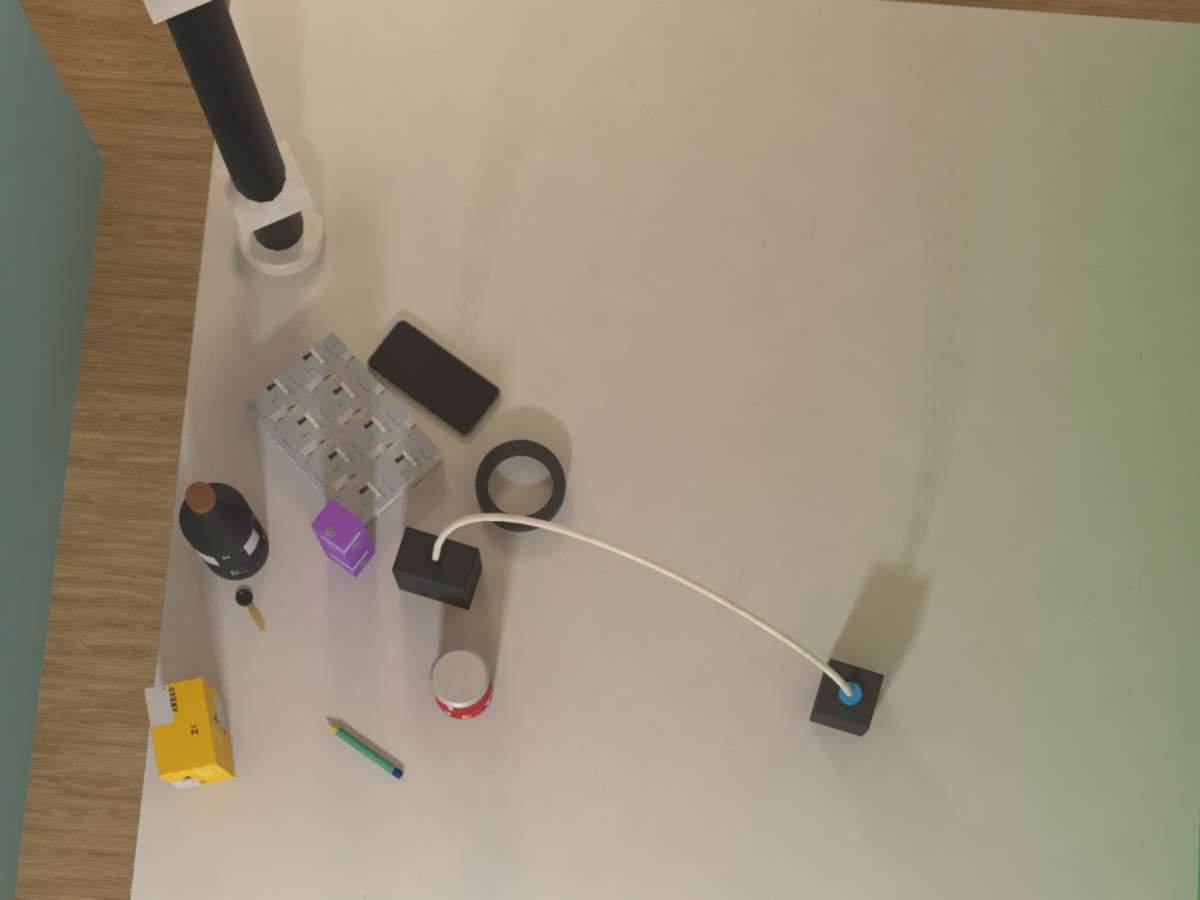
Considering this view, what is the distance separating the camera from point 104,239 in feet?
12.974

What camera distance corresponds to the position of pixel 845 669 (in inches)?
112.94

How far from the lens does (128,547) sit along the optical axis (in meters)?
3.851

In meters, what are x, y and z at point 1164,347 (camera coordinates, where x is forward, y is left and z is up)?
(3.033, -0.662, 0.120)

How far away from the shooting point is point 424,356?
301.2 centimetres

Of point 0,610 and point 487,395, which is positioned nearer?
point 487,395

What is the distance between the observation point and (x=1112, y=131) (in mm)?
3090

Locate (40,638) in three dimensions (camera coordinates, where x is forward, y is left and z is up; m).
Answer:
(3.785, 0.819, -0.276)

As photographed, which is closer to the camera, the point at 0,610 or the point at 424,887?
the point at 424,887

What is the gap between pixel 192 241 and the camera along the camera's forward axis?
12.977 ft

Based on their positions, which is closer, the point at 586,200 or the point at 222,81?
the point at 222,81

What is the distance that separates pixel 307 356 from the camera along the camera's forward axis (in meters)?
2.984

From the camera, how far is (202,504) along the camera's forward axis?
8.772 ft

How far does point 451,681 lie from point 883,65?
3.017ft

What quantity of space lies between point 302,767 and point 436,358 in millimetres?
496

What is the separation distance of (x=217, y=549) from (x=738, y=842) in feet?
2.196

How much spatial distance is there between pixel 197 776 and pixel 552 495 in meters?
0.510

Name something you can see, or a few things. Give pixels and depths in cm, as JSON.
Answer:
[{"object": "can", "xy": [461, 683], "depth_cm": 281.6}, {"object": "book", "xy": [345, 431], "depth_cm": 296.6}]
